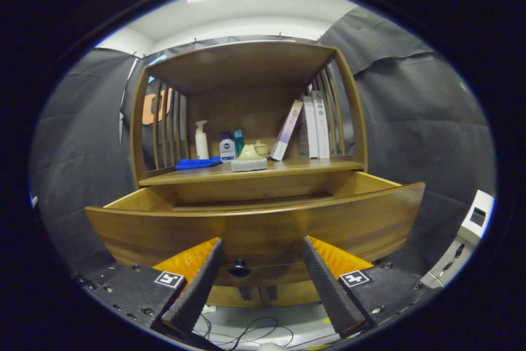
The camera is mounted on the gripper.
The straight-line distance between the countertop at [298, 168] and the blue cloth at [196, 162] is 355 millimeters.
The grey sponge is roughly 62 millimeters across.
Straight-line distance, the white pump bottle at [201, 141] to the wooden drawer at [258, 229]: 522 millimeters.
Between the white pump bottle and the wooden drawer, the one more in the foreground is the wooden drawer.
